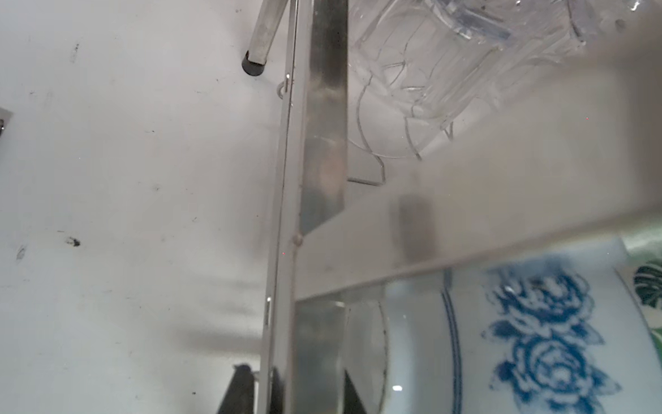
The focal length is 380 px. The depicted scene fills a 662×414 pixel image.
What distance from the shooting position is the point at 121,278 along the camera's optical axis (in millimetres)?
198

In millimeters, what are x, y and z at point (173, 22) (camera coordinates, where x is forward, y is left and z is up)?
(247, 112, 122)

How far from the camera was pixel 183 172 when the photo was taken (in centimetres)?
22.5

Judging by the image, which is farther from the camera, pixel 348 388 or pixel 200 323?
pixel 200 323

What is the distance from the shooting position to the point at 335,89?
0.09 m

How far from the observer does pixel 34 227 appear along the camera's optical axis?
186 millimetres

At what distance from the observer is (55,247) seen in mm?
188

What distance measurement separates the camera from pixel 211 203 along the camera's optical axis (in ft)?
0.75

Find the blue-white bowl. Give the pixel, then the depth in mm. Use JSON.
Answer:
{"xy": [540, 361], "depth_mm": 107}

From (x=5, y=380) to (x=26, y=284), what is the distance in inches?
1.58

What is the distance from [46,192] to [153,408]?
0.12 m

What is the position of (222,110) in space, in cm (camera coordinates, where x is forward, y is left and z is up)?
(24.6, 7.4, 6.1)

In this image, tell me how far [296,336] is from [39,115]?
0.706ft

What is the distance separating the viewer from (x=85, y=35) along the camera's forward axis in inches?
8.64

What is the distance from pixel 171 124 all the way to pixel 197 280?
9.2cm

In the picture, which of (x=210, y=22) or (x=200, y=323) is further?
(x=210, y=22)

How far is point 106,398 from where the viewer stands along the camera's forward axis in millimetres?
184

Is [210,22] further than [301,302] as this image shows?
Yes
